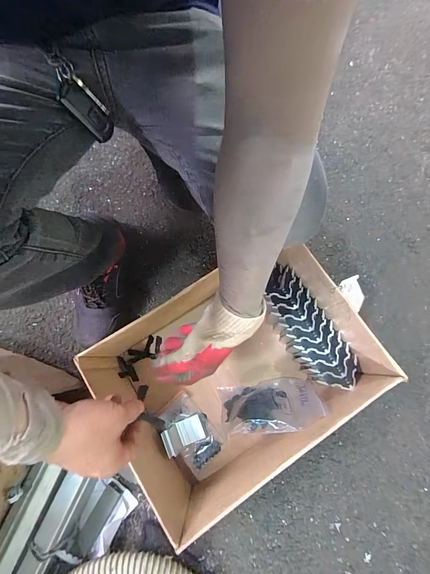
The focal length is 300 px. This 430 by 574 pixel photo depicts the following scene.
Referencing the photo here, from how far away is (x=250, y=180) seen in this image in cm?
27.4

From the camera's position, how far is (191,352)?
0.379 m

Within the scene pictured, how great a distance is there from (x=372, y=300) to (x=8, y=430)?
26.02 inches

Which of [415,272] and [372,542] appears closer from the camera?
[372,542]

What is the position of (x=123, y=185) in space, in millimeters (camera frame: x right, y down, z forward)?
(-229, -253, 749)

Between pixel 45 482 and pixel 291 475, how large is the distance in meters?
0.434

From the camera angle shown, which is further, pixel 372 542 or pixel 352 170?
pixel 352 170

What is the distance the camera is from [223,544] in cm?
55.8

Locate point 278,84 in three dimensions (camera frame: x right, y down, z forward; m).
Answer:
(0.050, -0.158, 0.234)

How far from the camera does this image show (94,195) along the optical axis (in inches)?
29.22

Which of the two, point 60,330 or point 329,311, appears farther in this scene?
point 60,330

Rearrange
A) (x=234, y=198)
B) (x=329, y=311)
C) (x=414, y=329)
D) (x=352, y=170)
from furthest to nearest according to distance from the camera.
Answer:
(x=352, y=170) → (x=414, y=329) → (x=329, y=311) → (x=234, y=198)

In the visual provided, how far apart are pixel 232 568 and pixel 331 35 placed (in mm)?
773

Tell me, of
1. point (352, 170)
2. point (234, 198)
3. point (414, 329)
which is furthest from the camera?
point (352, 170)

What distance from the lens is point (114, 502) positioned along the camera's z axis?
1.832ft

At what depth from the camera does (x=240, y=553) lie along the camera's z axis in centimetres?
55.4

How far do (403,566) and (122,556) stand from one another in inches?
19.65

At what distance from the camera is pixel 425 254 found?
67.9cm

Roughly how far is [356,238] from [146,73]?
54.7 cm

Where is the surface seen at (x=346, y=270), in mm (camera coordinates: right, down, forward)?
(292, -37, 667)

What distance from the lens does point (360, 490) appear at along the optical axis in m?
0.572

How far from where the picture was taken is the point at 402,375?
1.399 ft

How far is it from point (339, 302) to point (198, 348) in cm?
24.8
